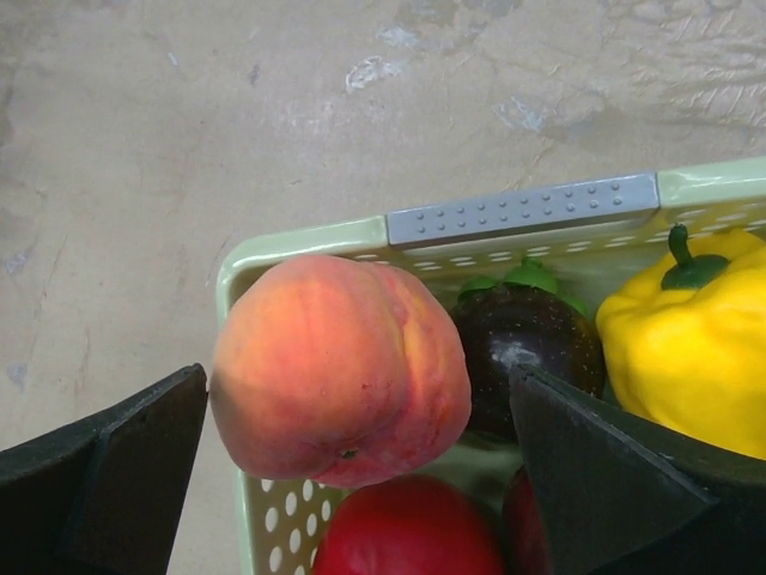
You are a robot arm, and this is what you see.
Prompt: If the image were spun half a turn in its own plane, would the yellow pepper near <729, 326> lie to the left or right of the peach near <341, 386>?
Response: left

Prompt: If a pointer moved straight across the picture from left to right, would it pass the peach near <341, 386> before the yellow pepper near <729, 326>?
Response: yes

